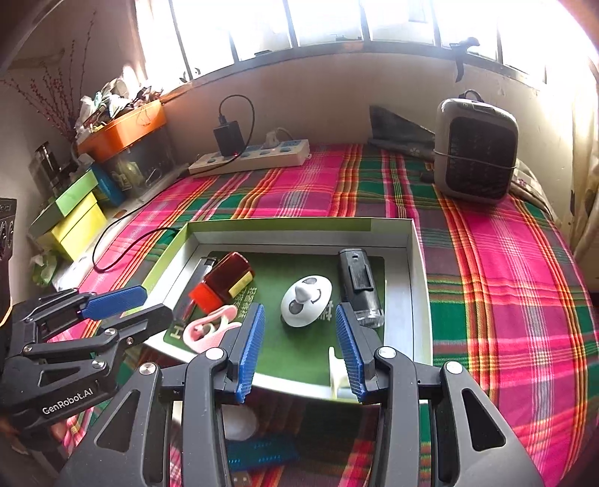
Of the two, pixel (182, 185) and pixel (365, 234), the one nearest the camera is pixel (365, 234).
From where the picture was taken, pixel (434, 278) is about 0.177 m away.
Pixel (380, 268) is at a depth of 0.193 m.
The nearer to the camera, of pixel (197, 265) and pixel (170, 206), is pixel (197, 265).
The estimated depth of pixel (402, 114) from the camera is 0.345 m.
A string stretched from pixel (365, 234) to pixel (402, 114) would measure 0.313 m.
